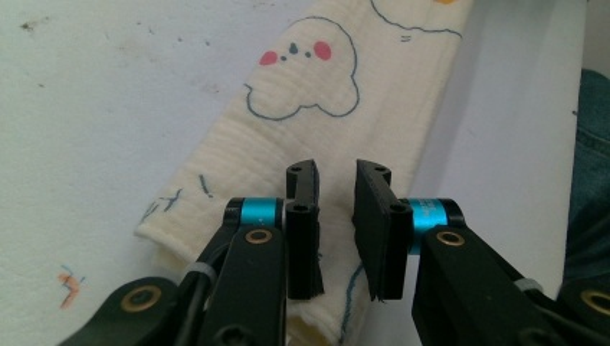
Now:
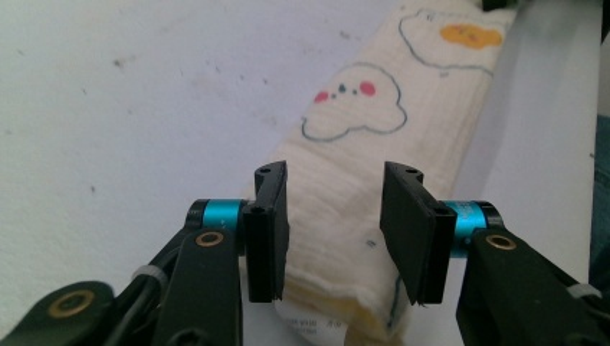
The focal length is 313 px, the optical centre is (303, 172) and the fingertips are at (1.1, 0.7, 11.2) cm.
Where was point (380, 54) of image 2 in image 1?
[338, 6]
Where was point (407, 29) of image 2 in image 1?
out of view
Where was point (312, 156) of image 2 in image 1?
[260, 138]
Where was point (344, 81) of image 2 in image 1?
[297, 40]
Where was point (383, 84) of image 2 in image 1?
[340, 46]
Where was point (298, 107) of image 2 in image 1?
[244, 72]
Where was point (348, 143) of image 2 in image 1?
[299, 123]
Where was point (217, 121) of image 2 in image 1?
[149, 93]
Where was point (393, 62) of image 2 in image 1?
[352, 18]
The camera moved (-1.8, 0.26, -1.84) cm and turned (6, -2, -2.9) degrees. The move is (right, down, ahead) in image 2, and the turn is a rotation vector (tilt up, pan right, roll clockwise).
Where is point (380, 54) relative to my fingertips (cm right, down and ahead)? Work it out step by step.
Match in image 1: (338, 6)
Lens distortion: small
With the camera's turn undone = (338, 6) rotated by (-6, 2, 2.9) degrees = (354, 47)
Parallax in x = 354 − 380 = -26 px
Pixels from centre = 354 − 303 = 51 px
Depth = (focal length × move right − pixels from centre × move ahead) ÷ parallax = (313 × (-1.8) − 51 × (-1.84)) ÷ (-26) = (-563.4 − (-93.84)) ÷ (-26) = -469.56 ÷ (-26) = 18.1 cm
Right of the camera = (x − centre x) × depth ÷ focal length = (380 − 303) × 18.1 ÷ 313 = 4.5 cm
Down from the camera = (y − centre y) × depth ÷ focal length = (54 − 172) × 18.1 ÷ 313 = -6.8 cm
Offset = (right, down, depth) − fingertips = (4.5, -6.8, 18.1) − (1.1, 0.7, 11.2) = (3.4, -7.5, 6.9) cm
Would the fingertips close on that exact spot? no
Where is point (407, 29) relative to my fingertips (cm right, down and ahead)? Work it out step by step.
Match in image 1: out of view, so can't triangulate
Estimated depth ≈ 19.1 cm
Right of the camera = (x − centre x) × depth ÷ focal length = (407 − 303) × 19.1 ÷ 313 = 6.3 cm
Down from the camera = (y − centre y) × depth ÷ focal length = (29 − 172) × 19.1 ÷ 313 = -8.7 cm
Offset = (right, down, depth) − fingertips = (6.3, -8.7, 19.1) − (1.1, 0.7, 11.2) = (5.2, -9.4, 7.9) cm
Would the fingertips close on that exact spot? no
